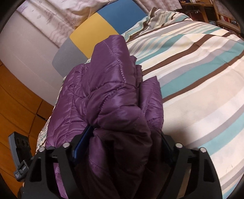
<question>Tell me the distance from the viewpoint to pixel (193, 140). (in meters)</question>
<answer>around 0.079 meters</answer>
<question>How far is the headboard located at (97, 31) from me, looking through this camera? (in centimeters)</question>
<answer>around 67.4 centimeters</answer>
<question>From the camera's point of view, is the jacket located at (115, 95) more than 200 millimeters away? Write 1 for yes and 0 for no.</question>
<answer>0</answer>
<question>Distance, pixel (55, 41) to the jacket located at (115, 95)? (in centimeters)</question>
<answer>around 128.4 centimeters</answer>
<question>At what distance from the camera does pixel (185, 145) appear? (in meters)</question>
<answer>around 0.082 meters</answer>
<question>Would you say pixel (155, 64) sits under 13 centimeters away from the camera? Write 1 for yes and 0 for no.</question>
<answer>0</answer>
